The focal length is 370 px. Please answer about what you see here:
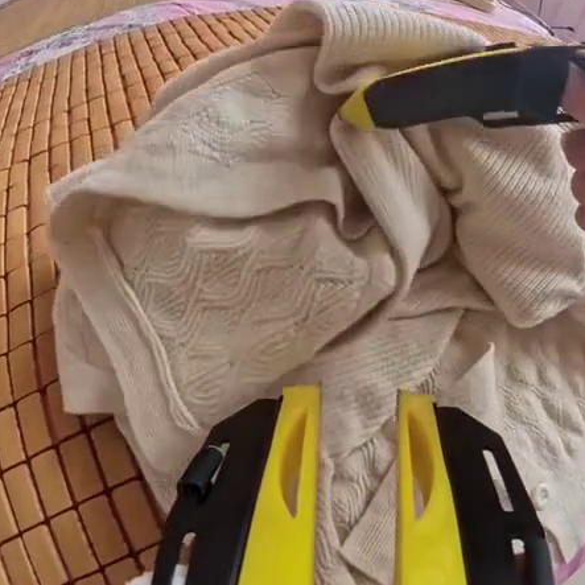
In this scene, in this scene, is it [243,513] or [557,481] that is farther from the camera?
[557,481]

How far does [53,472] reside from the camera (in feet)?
0.610

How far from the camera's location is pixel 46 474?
18.5 centimetres

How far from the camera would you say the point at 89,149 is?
0.342m

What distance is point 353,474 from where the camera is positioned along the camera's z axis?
0.180 metres

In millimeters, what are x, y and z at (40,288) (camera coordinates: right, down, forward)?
(-190, -13, 255)

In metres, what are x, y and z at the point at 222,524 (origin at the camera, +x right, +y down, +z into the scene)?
(-0.017, 0.047, 0.068)

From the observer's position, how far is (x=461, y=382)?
0.207m

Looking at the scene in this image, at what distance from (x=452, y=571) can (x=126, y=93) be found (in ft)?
1.675

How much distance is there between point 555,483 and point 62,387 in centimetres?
31.1

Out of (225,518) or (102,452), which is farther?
(102,452)

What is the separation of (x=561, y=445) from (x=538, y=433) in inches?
0.88

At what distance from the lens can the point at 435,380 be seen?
0.209 metres

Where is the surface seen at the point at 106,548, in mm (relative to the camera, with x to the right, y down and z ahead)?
(-112, 132, 165)

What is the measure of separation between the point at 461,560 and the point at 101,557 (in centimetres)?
20.2

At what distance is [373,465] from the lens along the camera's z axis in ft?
0.600

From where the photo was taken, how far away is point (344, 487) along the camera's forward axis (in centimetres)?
17.6

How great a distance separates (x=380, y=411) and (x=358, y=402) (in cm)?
1.4

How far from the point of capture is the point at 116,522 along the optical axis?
17.3cm

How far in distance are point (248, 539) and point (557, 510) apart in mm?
221
